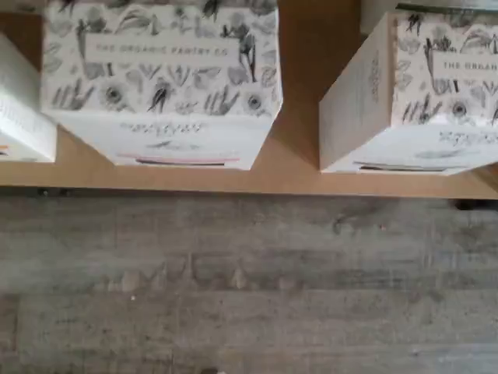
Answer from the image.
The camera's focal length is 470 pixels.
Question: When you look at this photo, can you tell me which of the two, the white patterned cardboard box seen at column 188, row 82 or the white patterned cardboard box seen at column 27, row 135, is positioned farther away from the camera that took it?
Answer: the white patterned cardboard box seen at column 27, row 135

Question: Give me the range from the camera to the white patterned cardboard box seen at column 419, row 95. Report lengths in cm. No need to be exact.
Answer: approximately 25 cm

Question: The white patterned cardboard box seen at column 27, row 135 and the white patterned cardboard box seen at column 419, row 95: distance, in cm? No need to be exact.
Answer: approximately 27 cm

